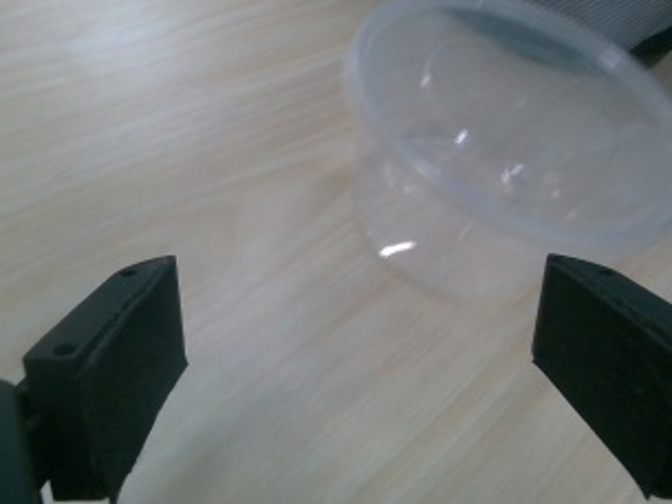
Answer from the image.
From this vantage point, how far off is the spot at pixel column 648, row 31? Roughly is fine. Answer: Around 29 cm.
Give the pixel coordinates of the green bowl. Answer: There isn't a green bowl in this view.
